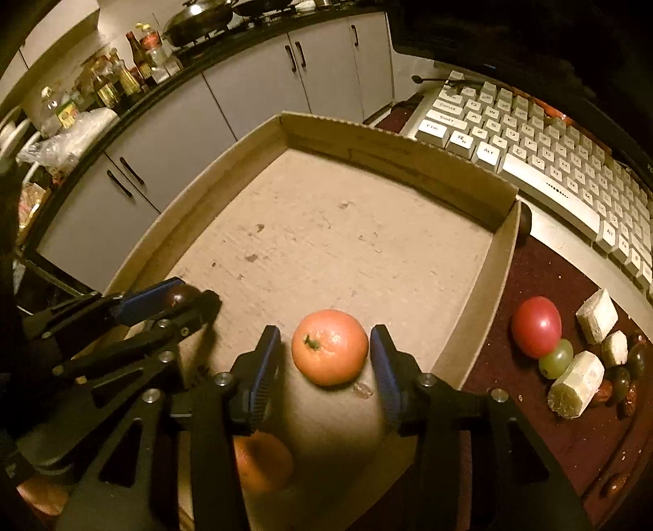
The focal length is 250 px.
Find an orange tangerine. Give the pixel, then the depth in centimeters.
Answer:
(329, 346), 10.0 centimeters

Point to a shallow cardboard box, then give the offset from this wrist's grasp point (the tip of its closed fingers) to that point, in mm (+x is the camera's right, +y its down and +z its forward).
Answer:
[392, 143], offset (45, -121, 21)

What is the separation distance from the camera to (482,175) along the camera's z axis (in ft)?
0.396

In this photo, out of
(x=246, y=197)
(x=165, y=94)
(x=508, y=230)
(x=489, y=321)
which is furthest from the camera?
(x=165, y=94)

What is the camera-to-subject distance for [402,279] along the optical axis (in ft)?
0.455

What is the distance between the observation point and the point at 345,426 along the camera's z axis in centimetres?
10.8

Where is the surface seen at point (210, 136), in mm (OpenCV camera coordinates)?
(-380, -446, 694)

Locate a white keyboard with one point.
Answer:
(543,151)

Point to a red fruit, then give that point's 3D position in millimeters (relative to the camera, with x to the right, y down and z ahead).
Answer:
(536, 327), at (106, 29, 90)

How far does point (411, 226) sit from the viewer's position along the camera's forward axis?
6.03 inches

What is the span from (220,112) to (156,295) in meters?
0.790

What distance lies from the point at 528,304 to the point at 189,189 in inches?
9.19

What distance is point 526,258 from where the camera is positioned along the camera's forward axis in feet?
0.429

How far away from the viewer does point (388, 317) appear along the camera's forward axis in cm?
13.0

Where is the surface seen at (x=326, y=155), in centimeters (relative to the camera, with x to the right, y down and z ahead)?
(0.2, -9.7, 19.7)

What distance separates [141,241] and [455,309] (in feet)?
0.699

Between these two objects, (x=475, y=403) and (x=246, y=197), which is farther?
(x=246, y=197)

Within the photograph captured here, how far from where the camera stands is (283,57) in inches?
26.77

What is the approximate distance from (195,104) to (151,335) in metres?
0.798

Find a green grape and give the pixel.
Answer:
(555, 360)

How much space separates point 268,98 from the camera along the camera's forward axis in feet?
2.510
